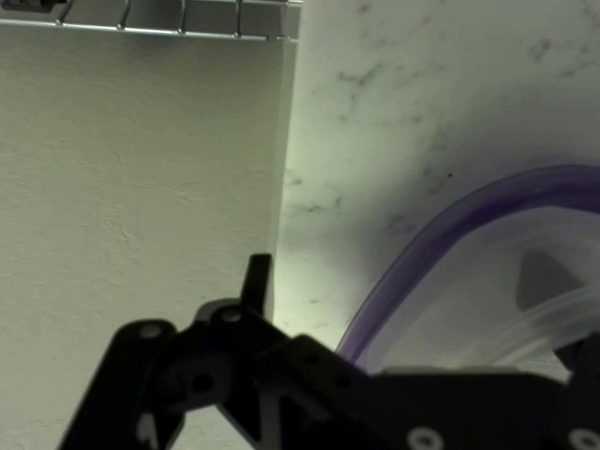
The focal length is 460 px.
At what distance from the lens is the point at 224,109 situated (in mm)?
487

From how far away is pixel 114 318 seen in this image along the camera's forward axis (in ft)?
1.074

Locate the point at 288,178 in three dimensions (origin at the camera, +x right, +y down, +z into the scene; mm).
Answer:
(-4, -17, 169)

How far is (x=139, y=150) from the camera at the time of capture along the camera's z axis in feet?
1.430

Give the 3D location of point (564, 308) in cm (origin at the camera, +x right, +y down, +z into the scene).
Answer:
(7.6, 2.4, 12.9)

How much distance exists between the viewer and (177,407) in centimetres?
11.3

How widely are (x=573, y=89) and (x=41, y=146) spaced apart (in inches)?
17.02

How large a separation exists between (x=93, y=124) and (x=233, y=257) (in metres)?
0.209

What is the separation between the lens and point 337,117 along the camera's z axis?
0.490ft

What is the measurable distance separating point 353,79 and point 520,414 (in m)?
0.100

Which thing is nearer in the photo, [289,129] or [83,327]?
[289,129]

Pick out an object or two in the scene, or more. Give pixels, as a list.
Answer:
- container [401, 282]

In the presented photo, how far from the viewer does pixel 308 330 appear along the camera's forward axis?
25.6cm

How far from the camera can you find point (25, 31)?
535 mm

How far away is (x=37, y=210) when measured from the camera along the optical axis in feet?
1.254

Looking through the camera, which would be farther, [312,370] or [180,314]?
[180,314]

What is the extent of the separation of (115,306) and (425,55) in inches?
11.13

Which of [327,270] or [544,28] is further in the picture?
[327,270]
